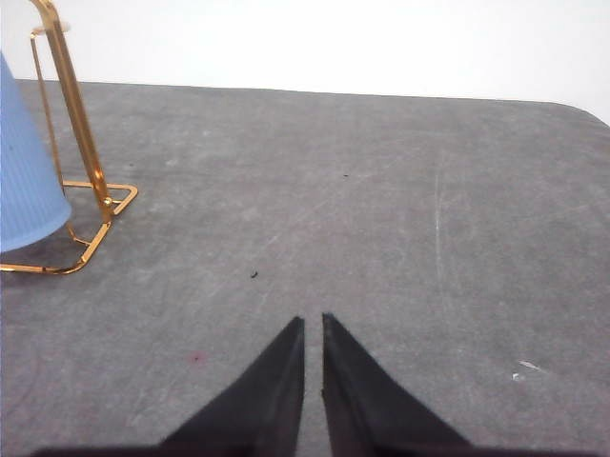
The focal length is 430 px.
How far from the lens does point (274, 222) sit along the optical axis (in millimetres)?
366

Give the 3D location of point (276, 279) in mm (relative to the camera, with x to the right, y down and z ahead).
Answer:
(-26, 37, 306)

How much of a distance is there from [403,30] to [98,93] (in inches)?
17.57

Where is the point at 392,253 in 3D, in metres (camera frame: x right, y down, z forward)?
(0.062, 0.021, 0.335)

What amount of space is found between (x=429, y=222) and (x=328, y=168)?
0.129 metres

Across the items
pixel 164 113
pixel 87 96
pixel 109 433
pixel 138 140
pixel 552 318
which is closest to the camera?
pixel 109 433

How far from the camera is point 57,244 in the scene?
1.085ft

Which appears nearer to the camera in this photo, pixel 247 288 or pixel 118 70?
pixel 247 288

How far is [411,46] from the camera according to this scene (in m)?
0.625

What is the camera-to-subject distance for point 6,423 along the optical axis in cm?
21.0

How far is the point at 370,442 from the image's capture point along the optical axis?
68 mm

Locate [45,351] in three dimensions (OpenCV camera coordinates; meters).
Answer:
(-0.153, 0.071, 0.247)

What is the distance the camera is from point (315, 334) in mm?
265

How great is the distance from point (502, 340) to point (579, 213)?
0.198 m

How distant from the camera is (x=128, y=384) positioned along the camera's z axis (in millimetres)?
232

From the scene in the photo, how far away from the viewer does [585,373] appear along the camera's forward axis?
0.247m

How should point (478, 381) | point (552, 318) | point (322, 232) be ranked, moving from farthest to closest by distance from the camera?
point (322, 232)
point (552, 318)
point (478, 381)

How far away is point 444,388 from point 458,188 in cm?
24.1

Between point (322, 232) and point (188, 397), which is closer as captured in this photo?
point (188, 397)

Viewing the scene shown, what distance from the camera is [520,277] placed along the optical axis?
31.7cm

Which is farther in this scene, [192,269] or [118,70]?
[118,70]

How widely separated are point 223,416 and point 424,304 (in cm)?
23.5

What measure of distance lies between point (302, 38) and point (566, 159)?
0.386 metres
